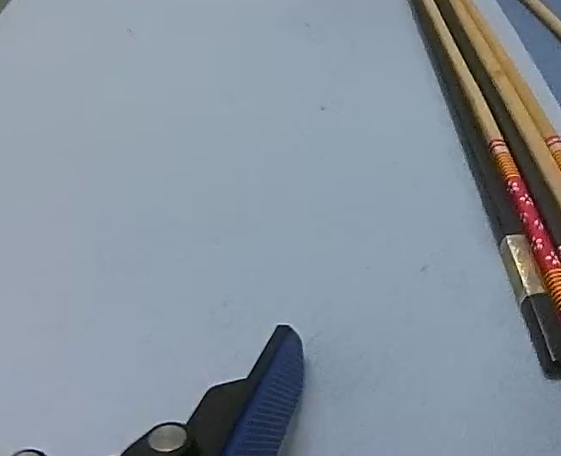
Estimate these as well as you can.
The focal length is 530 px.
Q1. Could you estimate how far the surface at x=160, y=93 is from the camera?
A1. 215mm.

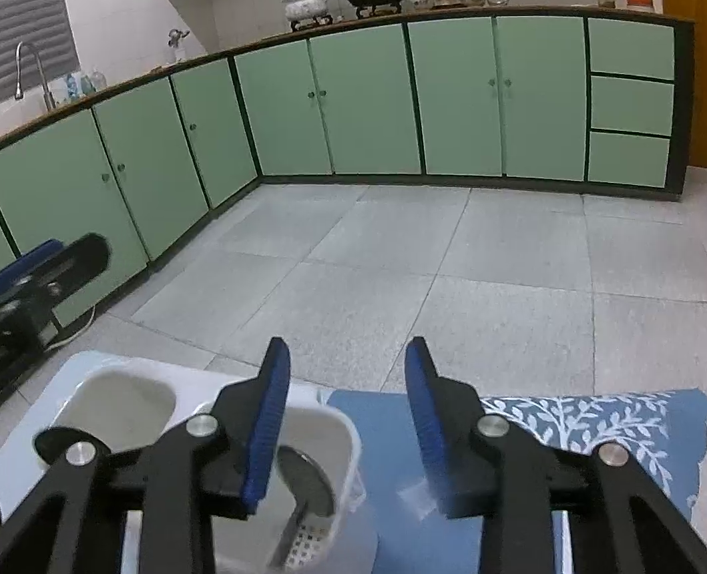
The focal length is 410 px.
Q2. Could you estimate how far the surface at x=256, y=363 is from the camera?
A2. 1084mm.

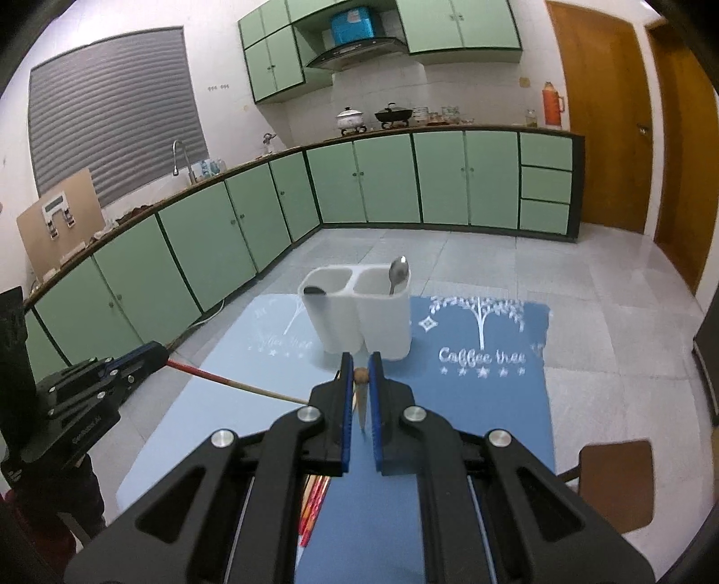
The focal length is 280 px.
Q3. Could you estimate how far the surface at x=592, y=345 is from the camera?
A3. 847mm.

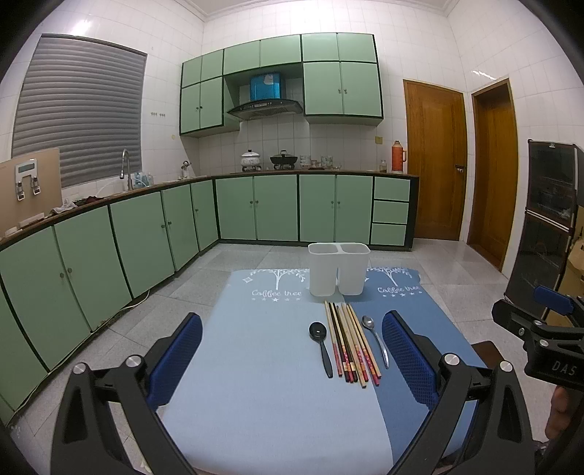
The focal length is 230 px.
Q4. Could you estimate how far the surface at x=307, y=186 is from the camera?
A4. 2116mm.

